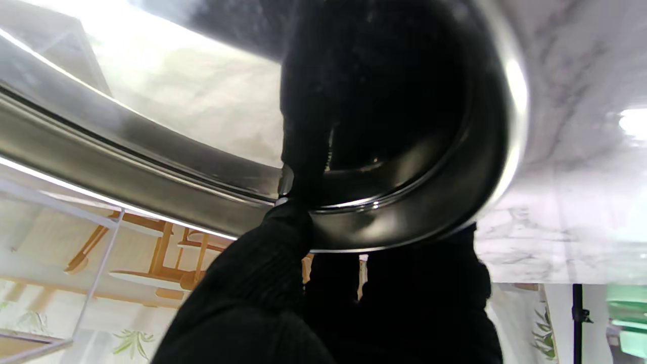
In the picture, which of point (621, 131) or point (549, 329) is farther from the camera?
point (549, 329)

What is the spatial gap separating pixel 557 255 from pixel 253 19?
0.917ft

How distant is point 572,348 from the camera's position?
75.4 centimetres

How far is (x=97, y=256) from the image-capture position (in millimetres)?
649

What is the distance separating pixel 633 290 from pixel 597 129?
0.342 meters

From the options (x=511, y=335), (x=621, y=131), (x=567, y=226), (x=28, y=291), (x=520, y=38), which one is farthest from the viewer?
(x=511, y=335)

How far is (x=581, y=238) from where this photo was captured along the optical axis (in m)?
0.175

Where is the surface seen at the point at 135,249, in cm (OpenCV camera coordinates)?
(-45.1, 13.8, 67.9)

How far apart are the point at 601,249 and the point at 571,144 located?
0.526ft

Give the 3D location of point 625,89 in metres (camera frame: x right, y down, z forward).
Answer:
(0.074, -0.025, 0.065)

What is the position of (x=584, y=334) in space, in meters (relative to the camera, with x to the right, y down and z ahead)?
(0.707, 0.374, 0.716)

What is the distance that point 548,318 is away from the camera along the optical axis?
2.613 feet

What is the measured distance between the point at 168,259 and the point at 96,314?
0.566ft

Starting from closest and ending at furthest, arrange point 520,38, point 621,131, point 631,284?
point 520,38 < point 621,131 < point 631,284

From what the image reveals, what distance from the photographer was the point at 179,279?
0.674 meters

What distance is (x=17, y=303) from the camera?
56.1 cm

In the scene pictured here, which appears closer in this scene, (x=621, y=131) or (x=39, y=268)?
(x=621, y=131)

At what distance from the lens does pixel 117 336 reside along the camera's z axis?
56.8 centimetres

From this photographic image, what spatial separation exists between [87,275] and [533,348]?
1171 millimetres

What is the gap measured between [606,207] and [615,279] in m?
0.226

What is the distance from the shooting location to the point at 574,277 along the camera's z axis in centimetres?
29.6

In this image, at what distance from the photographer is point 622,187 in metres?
0.107

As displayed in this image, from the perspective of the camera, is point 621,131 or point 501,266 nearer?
point 621,131
